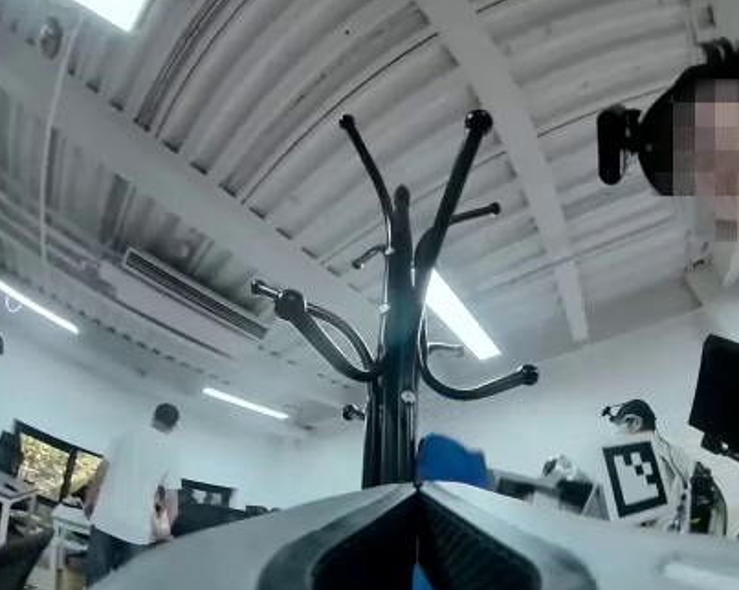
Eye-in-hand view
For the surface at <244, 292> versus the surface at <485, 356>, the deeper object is the surface at <244, 292>.
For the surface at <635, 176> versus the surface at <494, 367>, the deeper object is the surface at <494, 367>.
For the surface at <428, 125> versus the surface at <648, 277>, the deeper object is the surface at <648, 277>.
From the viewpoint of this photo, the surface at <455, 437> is 2.69 m away.
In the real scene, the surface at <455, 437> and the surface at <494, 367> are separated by 0.92 m, point to point.
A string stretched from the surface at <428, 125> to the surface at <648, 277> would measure 2.47 m.
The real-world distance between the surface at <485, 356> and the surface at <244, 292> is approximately 2.31 m.
